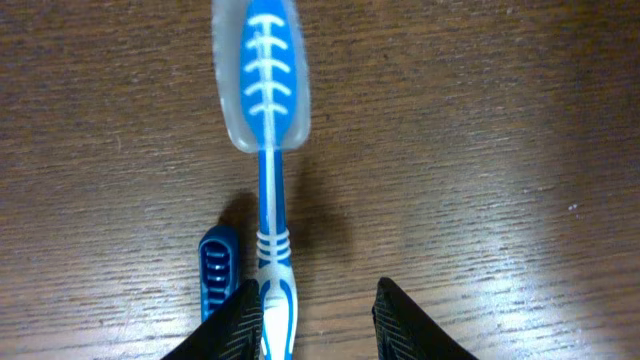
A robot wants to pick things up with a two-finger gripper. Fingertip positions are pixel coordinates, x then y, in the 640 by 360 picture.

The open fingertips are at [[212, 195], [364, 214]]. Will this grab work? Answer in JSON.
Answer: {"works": false, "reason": "slips"}

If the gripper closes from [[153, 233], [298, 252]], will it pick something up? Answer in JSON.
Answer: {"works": true}

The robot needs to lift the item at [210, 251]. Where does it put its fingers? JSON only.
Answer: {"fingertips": [[175, 256], [278, 261]]}

